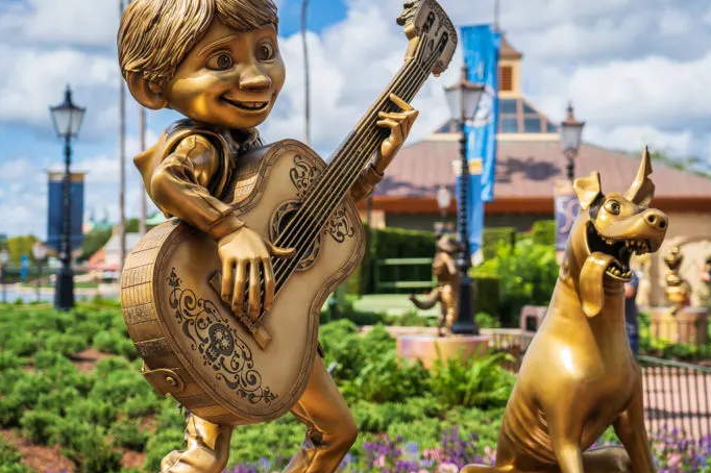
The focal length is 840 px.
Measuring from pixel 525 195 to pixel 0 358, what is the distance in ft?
76.5

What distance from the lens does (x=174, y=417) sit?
22.4 feet

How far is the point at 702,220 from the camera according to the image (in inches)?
1151

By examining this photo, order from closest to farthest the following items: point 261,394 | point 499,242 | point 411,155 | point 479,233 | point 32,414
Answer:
point 261,394 → point 32,414 → point 479,233 → point 499,242 → point 411,155

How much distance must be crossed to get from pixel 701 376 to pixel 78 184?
12.9 meters

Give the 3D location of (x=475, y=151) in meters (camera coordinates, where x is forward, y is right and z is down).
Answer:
(20.91, 3.00, -2.12)

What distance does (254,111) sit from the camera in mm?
2882

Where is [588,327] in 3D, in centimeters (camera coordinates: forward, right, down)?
(288, 80, 31)

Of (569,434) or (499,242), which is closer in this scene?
(569,434)

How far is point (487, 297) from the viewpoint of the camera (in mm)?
18036

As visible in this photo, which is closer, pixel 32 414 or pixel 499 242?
pixel 32 414

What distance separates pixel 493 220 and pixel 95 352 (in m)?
22.2

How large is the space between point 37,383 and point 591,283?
20.4ft

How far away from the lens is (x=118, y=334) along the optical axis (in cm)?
1079

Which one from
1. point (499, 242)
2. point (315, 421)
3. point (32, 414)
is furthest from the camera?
point (499, 242)

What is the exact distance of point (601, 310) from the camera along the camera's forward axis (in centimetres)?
285

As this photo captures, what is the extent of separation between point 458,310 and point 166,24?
888 cm

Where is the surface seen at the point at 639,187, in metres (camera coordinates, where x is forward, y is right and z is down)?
(2.91, 0.99, -0.17)

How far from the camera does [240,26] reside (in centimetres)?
276

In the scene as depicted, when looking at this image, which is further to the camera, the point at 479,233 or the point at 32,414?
the point at 479,233

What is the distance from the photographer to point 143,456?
258 inches

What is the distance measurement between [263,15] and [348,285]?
1885 centimetres

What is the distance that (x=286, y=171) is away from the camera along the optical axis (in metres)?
2.83
